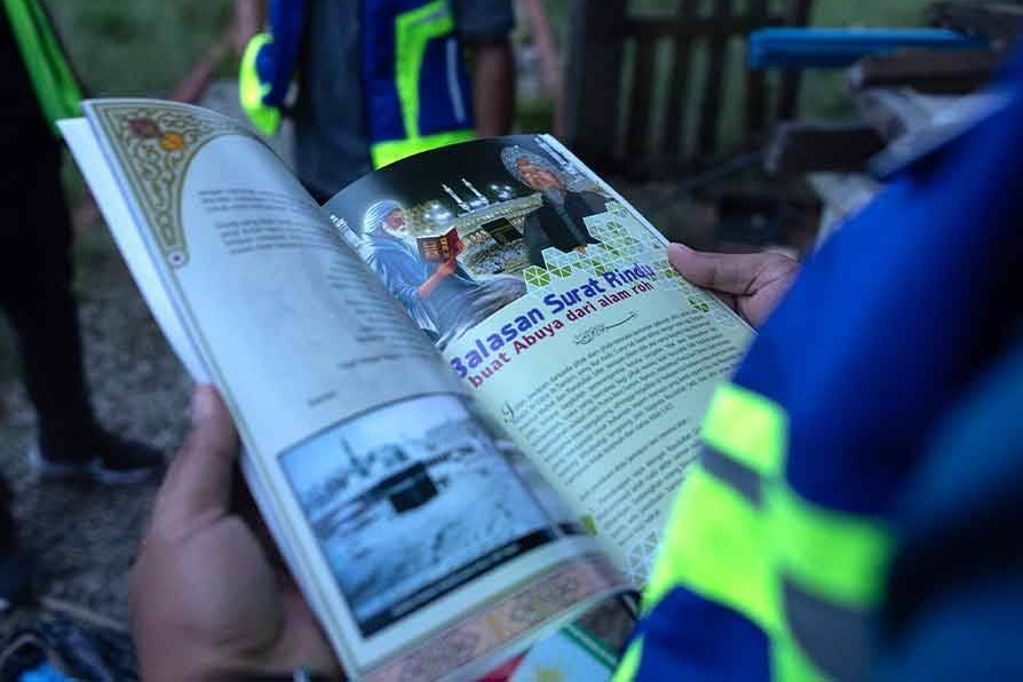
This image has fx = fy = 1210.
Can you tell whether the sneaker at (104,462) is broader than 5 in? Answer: No.
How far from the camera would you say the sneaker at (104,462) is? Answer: Maybe 2471 mm.
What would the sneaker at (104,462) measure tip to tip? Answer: Estimated 260 mm.
